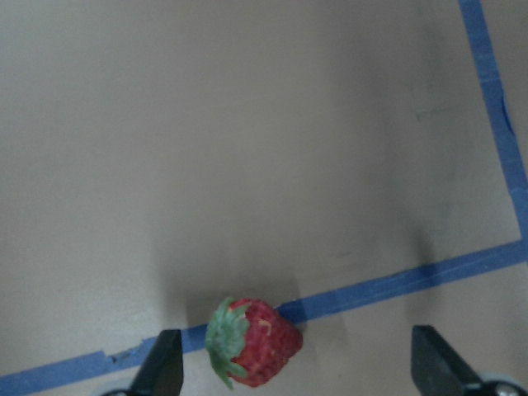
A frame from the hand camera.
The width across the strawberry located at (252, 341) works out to 32 millimetres.
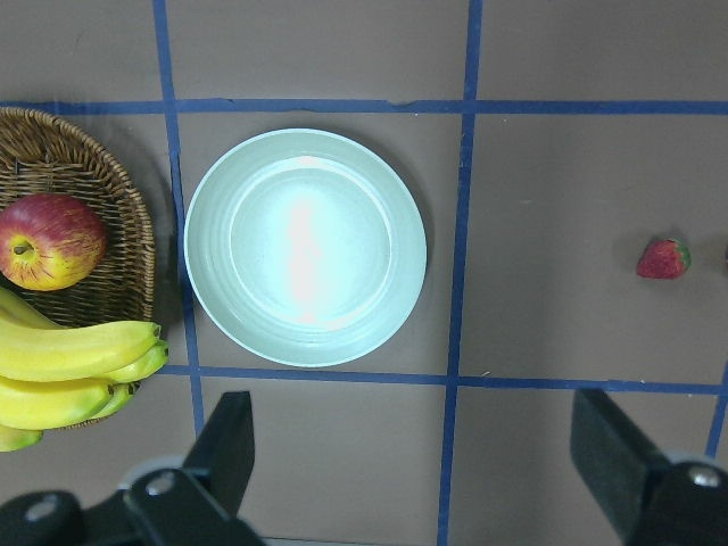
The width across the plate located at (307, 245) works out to 197 millimetres.
